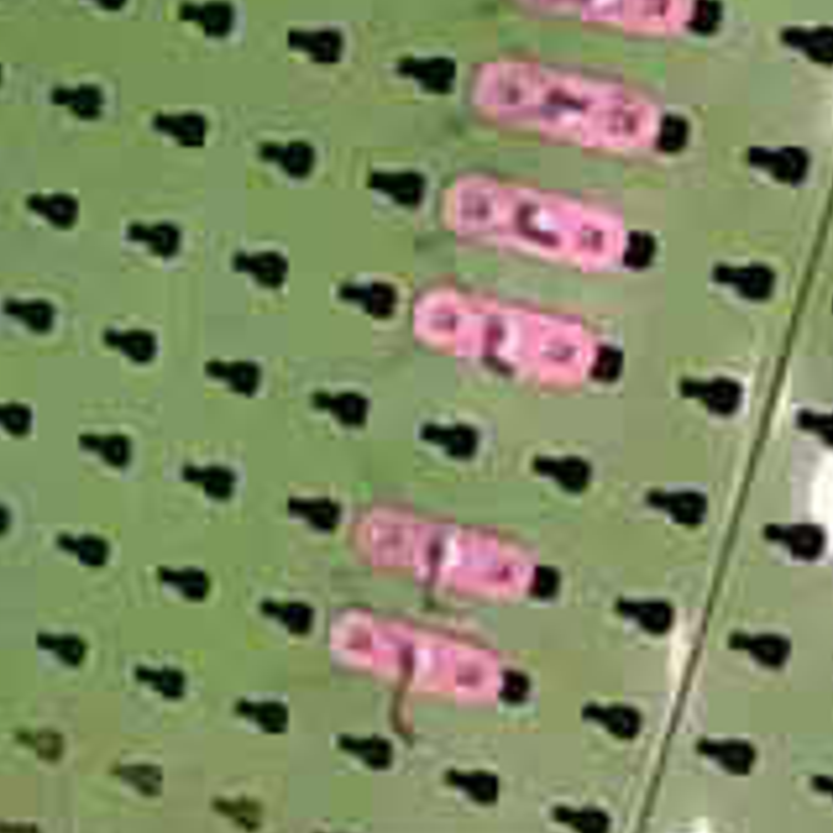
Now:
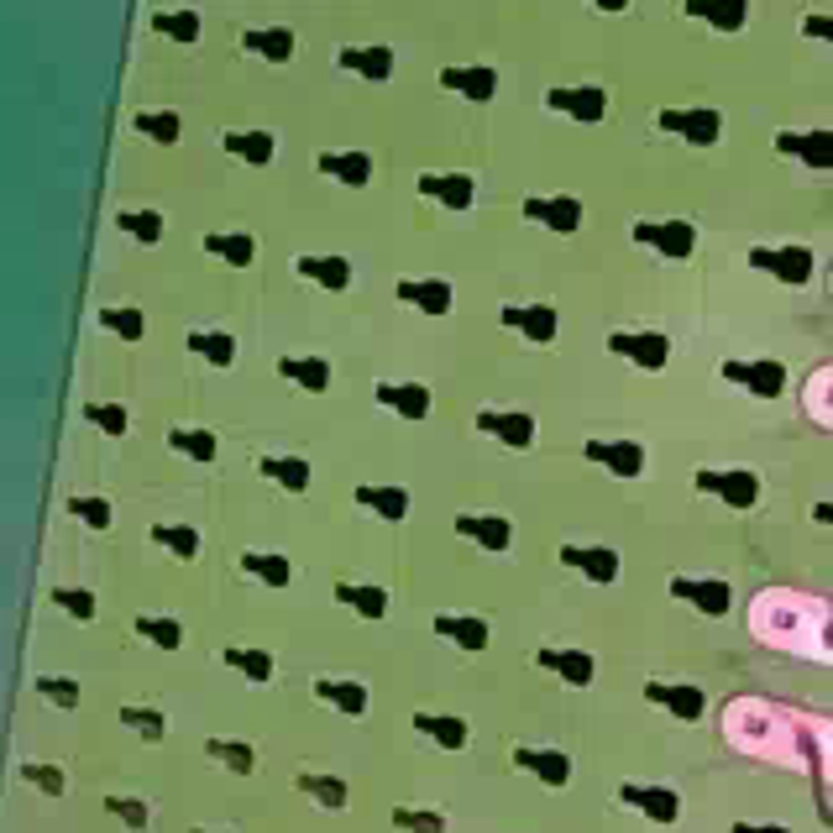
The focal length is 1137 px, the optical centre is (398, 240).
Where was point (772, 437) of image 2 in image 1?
[384, 359]
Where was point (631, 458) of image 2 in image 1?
[250, 377]
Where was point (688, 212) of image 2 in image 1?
[311, 133]
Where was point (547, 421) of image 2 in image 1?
[168, 342]
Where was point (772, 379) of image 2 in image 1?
[386, 301]
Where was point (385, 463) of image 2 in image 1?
[10, 379]
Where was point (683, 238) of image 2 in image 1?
[305, 158]
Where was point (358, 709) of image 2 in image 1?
out of view
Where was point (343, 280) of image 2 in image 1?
out of view
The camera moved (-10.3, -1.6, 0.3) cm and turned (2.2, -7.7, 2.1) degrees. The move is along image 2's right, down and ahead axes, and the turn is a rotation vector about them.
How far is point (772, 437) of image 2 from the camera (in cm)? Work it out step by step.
Match in image 1: (384, 359)
Lens distortion: small
Corrected for the turn = (384, 359) rotated by (-2.2, 7.7, -2.1) degrees = (543, 402)
Disparity in x = 543 - 772 = -229 px
Pixels from centre = 543 - 398 = 145 px
Depth = (focal length × move right - pixels from centre × move ahead) / disparity = (1137 × (-10.3) - 145 × 0.3) / (-229) = (-11711.1 - 43.5) / (-229) = -11754.6 / (-229) = 51.3 cm
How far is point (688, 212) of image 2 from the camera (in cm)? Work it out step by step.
Match in image 1: (311, 133)
Lens distortion: small
Corrected for the turn = (311, 133) rotated by (-2.2, 7.7, -2.1) degrees = (461, 178)
Disparity in x = 461 - 688 = -227 px
Pixels from centre = 461 - 398 = 63 px
Depth = (focal length × move right - pixels from centre × move ahead) / disparity = (1137 × (-10.3) - 63 × 0.3) / (-227) = (-11711.1 - 18.9) / (-227) = -11730 / (-227) = 51.7 cm
